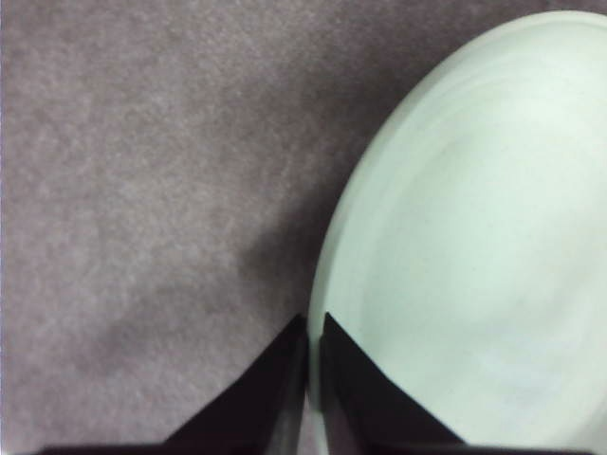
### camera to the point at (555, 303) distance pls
17.0 cm.

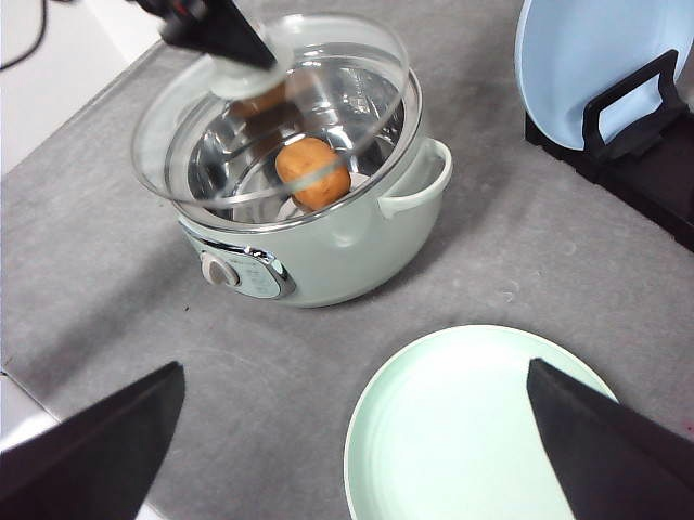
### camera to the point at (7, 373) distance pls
53.5 cm.

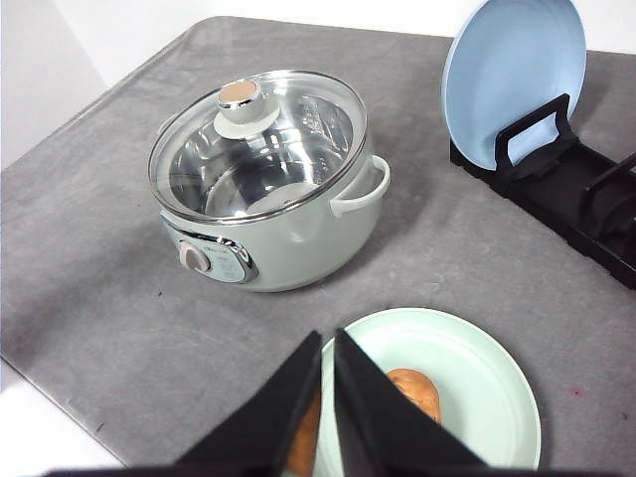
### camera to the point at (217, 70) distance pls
88.4 cm.

